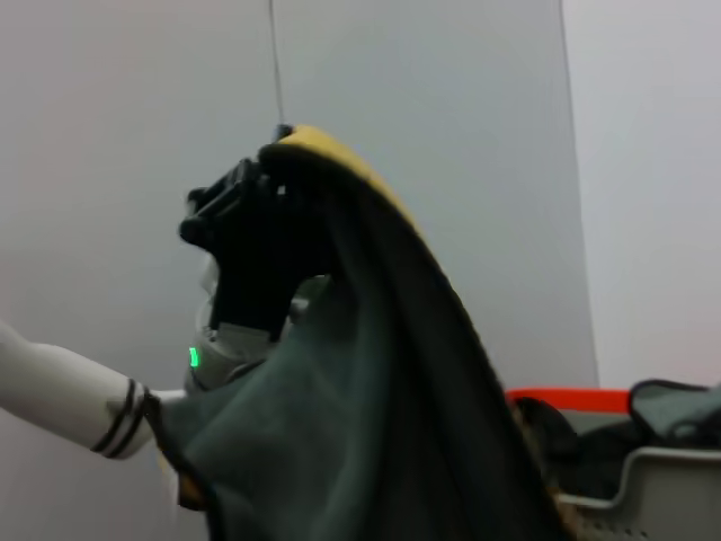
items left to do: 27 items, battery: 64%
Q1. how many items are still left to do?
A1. 27 items

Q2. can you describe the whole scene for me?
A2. a white robot arm with a black gripper is holding up a dark grey-green cloth with a yellowish edge. on the right there's a light grey basket and something red, with more dark fabric piled there. the background is plain pale panels.

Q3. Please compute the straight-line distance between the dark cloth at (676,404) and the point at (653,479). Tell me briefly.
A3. Just about 21.9 cm.

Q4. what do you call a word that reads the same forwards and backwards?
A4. a palindrome

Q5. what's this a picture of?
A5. a robot arm holding up a dark piece of cloth in front of a pale wall, with a basket and more fabric off to the right.

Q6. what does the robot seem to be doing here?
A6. handling a piece of cloth

